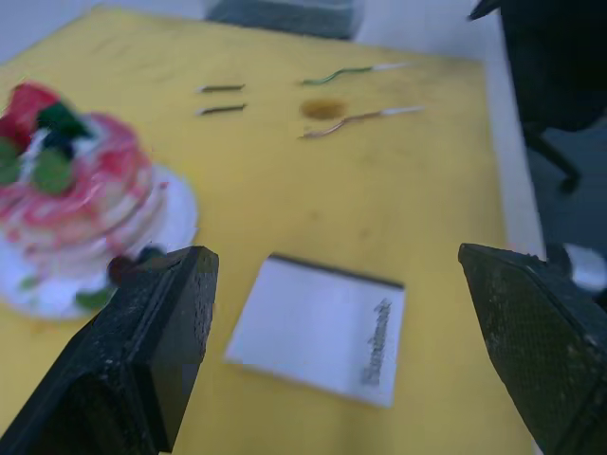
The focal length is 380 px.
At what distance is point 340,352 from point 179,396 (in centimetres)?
13.2

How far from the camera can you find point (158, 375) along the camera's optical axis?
0.061 metres

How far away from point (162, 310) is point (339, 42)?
415 mm

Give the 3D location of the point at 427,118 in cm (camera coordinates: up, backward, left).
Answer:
(9.7, -32.5, -10.5)

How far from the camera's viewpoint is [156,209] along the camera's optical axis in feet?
0.732

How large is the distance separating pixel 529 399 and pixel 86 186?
19.1 centimetres

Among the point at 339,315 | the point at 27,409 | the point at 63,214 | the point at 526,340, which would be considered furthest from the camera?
the point at 339,315

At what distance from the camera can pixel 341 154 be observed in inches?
11.46

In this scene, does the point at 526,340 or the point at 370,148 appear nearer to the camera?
the point at 526,340

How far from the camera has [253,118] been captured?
318 mm

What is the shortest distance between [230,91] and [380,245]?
21.0 centimetres

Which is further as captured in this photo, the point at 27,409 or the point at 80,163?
the point at 80,163

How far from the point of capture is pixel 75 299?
0.653 feet

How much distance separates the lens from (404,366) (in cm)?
19.0

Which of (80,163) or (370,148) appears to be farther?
(370,148)

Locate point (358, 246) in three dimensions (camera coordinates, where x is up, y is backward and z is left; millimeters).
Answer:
(-11, -236, -32)

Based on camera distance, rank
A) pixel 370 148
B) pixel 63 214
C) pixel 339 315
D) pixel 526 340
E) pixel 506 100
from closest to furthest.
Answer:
pixel 526 340, pixel 63 214, pixel 339 315, pixel 370 148, pixel 506 100

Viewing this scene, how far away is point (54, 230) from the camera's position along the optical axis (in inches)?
7.02

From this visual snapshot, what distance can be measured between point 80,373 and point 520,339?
0.259 feet

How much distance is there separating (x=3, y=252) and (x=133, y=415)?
196mm

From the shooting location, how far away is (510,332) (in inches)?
3.09

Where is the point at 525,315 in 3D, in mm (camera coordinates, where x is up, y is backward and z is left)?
(-17, -73, -43)

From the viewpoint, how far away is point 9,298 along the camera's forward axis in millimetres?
203
